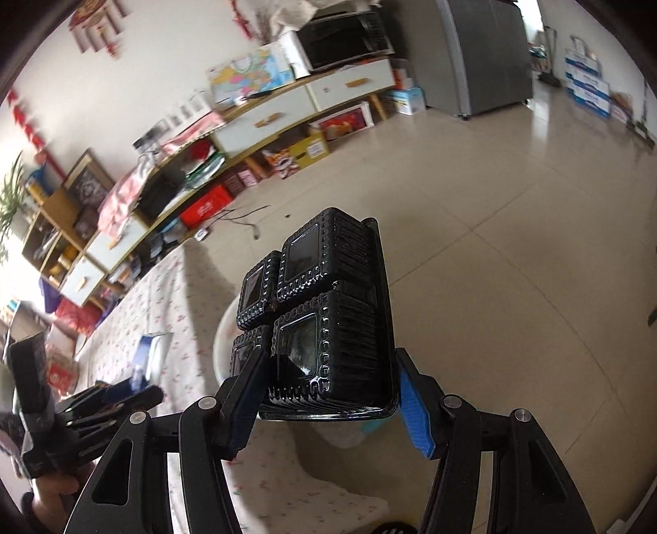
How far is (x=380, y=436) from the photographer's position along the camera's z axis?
43.5 centimetres

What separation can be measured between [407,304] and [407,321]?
1.80 inches

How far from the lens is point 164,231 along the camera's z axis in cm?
108.8

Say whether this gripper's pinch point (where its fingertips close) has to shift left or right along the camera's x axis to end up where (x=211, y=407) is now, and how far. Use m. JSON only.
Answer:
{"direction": "left", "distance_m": 0.041}

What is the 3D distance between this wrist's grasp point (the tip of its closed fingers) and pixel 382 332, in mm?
33

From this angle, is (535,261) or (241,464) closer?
(241,464)

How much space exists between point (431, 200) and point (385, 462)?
0.739 meters

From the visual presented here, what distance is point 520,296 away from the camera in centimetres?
47.9

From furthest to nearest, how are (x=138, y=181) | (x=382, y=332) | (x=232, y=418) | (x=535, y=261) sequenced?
(x=138, y=181)
(x=535, y=261)
(x=382, y=332)
(x=232, y=418)

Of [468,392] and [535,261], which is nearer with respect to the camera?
[468,392]

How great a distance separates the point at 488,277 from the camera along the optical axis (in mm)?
537

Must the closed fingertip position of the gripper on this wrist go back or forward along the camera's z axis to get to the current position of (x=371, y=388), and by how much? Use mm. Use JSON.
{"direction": "back", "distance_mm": 31}

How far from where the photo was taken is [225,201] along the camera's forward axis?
117.5cm

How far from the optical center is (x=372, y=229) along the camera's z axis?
0.146m

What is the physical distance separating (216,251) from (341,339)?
1030mm

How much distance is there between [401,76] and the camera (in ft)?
3.268

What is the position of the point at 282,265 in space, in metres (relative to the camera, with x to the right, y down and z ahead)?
(-0.028, -0.014, 0.146)

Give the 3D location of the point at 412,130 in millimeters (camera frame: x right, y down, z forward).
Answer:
(413, -794, 1038)

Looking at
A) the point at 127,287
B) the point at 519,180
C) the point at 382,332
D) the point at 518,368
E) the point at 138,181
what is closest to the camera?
the point at 382,332

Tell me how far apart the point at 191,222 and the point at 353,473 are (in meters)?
1.303

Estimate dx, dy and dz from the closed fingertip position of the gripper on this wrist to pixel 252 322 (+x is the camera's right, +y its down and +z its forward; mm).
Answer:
(-50, -16, 25)

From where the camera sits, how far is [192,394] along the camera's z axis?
26.2 centimetres

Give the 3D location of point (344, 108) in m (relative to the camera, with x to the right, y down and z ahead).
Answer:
(0.076, -0.944, 1.078)

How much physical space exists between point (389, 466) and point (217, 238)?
1062 millimetres

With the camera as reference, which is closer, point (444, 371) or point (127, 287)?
point (444, 371)

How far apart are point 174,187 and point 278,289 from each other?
4.267ft

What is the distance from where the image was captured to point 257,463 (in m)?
0.224
